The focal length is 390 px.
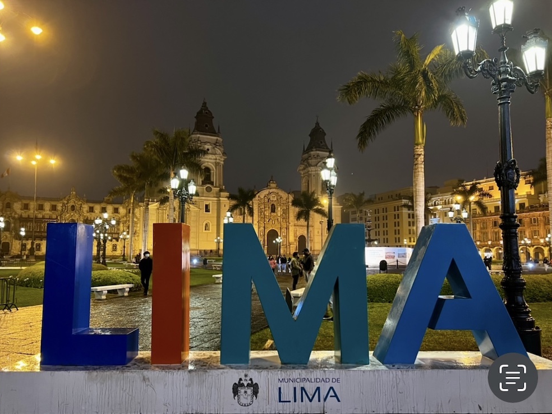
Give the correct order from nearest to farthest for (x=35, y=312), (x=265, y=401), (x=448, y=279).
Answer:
(x=265, y=401) → (x=448, y=279) → (x=35, y=312)

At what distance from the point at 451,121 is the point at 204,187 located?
57877 mm

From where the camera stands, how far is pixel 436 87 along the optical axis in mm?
13462

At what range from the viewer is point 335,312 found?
4.24 meters

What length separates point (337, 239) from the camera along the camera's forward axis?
13.6 ft

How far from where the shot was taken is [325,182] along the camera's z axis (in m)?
14.2

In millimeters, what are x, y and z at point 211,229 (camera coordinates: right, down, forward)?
(-11474, 4034, 69341)

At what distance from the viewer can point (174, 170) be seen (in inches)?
1061

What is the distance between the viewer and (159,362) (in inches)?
155

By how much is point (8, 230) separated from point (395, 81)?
80.4 m

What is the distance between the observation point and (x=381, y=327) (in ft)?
29.1

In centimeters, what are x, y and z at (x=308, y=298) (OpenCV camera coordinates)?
(34, 94, 404)

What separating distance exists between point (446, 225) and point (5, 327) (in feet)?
30.9

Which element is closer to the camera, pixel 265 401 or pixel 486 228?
pixel 265 401

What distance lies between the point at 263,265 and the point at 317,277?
1.90 ft

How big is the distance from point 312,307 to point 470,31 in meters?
5.74

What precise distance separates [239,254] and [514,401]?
2909mm

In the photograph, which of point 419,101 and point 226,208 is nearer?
point 419,101

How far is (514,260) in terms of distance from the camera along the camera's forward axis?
20.4 ft

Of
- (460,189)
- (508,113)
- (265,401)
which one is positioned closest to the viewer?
(265,401)

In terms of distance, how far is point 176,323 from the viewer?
4016mm

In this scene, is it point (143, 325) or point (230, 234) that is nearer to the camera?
point (230, 234)

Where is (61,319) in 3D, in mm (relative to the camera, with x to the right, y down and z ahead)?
(-2147, 1126, 3915)
